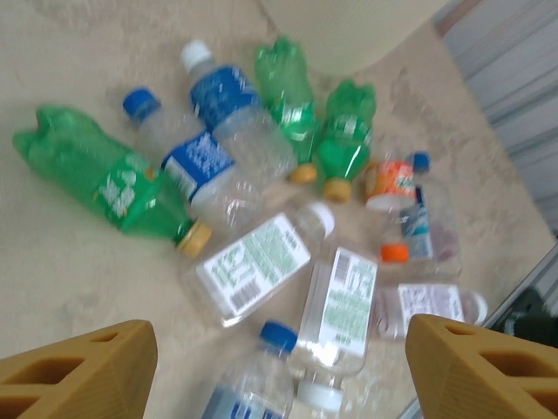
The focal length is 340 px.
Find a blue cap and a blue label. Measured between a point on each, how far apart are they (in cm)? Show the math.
Blue cap: at (275, 333), depth ≈ 29.3 cm
Blue label: at (225, 91), depth ≈ 31.9 cm
Difference in the image plane ≈ 22.4 cm
Depth difference = 31.9 − 29.3 = 2.6 cm
Distance = √(difference in the image plane² + depth difference²) = √(22.4² + 2.6²) = 22.6 cm
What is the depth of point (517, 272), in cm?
53.3
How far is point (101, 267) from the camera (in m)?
0.283
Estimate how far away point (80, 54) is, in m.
0.332
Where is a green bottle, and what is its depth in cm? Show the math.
Pixel: (68, 148)
Edges: (38, 127), (203, 245)
Size in the image = √((203 − 38)² + (245 − 127)²) = 203 px
Actual size ≈ 15.2 cm
Distance from the camera = focal length × actual size ÷ size in the image = 340 × 15.2 ÷ 203 = 25.5 cm
